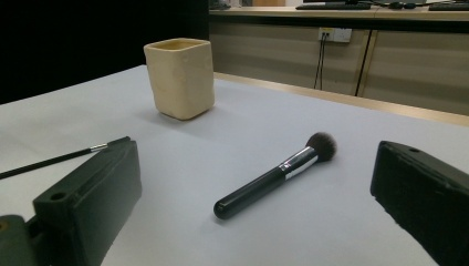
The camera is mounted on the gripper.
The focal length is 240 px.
**Question:** Width across the cup, please. I need it in cm.
**Answer:** 9.6 centimeters

**Question:** Along the viewing direction, how far away is the cup, in cm?
**Answer:** 32.8 centimeters

